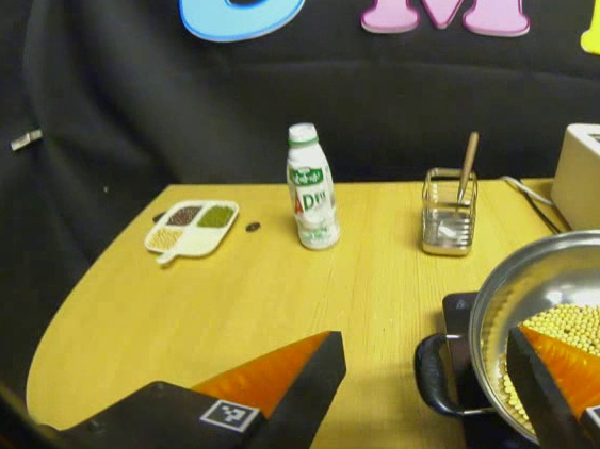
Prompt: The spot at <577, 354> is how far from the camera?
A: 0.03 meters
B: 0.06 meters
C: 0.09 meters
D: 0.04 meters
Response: C

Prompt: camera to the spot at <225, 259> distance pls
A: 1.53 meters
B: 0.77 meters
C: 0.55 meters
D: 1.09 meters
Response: C

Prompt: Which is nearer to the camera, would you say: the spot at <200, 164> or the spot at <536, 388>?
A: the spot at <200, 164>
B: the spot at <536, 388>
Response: B

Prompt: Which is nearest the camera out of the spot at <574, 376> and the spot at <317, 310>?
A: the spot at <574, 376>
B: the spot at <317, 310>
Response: A

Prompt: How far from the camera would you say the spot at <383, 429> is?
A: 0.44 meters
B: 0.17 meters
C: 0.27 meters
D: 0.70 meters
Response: C

